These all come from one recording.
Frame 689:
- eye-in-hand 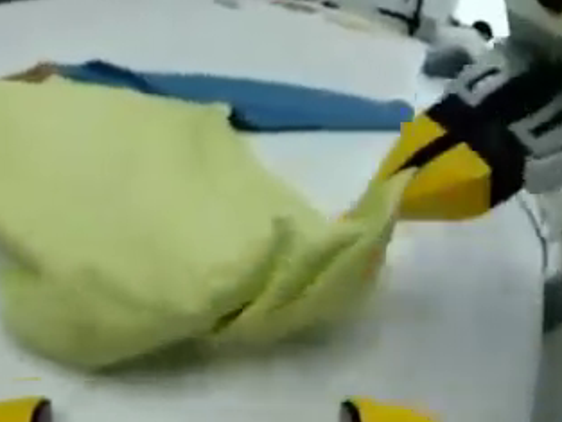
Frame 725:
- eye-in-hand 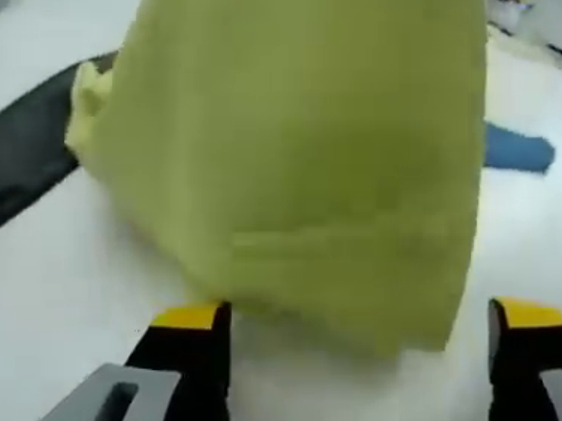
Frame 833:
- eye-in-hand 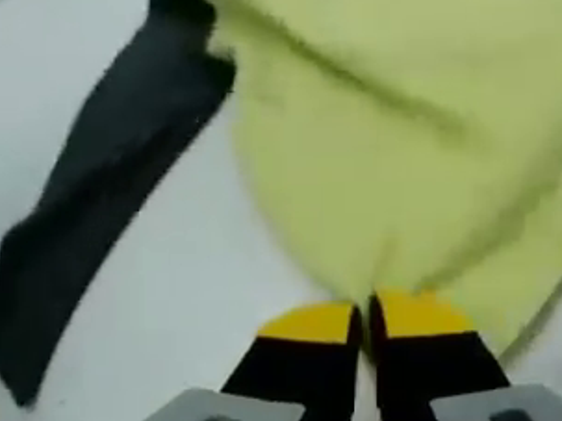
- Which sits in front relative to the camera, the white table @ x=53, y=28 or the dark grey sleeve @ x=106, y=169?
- the dark grey sleeve
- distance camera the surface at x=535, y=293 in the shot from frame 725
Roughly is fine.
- 7 inches
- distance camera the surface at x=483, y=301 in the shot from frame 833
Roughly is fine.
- 5 inches
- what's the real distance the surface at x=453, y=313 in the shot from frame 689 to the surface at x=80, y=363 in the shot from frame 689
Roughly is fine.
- 8 inches
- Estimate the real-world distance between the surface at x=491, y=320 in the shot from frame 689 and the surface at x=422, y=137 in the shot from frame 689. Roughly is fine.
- 5 inches
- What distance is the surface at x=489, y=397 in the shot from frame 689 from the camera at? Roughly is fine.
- 7 inches
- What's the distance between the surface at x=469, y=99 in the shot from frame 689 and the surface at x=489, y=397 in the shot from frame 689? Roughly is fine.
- 6 inches
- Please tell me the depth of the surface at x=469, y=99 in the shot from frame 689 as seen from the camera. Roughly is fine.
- 7 inches
